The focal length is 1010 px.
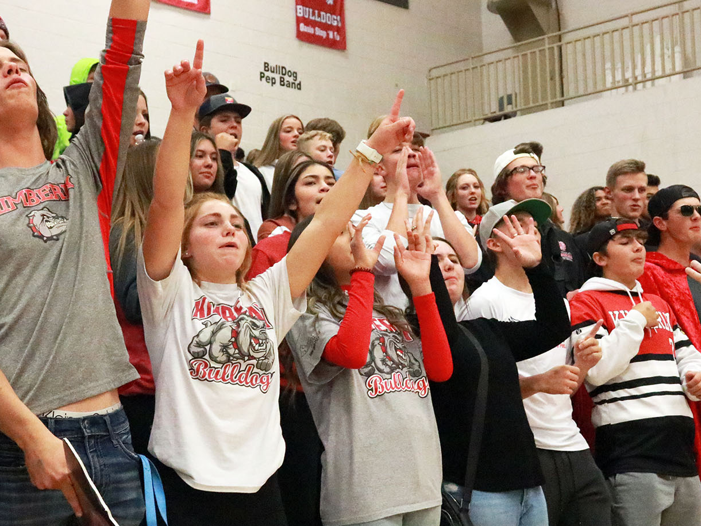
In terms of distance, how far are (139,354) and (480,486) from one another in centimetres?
112

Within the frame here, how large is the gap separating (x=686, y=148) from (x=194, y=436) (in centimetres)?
768

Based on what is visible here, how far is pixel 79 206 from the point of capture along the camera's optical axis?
2129mm

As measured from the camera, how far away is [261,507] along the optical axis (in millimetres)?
2373

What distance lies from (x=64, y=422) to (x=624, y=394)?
2.32 meters

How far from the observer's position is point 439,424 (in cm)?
318

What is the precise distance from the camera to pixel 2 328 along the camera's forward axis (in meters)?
1.98

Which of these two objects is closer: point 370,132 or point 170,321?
point 170,321

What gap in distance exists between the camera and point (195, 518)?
2.31 m

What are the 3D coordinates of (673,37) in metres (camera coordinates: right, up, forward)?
(3.18, 2.22, 9.91)

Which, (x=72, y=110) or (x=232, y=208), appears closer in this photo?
(x=232, y=208)

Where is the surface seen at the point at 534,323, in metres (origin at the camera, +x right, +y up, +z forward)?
(0.61, -0.20, 3.31)

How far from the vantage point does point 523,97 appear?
11.1 m

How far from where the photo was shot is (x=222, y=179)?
139 inches

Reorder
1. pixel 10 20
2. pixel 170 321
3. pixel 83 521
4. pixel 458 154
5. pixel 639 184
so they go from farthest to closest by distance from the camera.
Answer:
pixel 458 154
pixel 10 20
pixel 639 184
pixel 170 321
pixel 83 521

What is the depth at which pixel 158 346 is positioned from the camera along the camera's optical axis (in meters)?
2.45

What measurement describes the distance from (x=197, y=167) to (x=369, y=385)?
1.08m

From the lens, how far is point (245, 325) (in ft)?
8.22

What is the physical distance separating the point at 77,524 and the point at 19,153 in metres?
0.81

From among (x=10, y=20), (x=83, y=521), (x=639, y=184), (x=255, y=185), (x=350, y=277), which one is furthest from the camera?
(x=10, y=20)

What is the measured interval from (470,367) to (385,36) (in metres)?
8.64

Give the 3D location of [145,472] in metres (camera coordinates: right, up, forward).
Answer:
(-0.42, -0.43, 2.06)

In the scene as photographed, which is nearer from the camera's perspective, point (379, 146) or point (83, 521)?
point (83, 521)
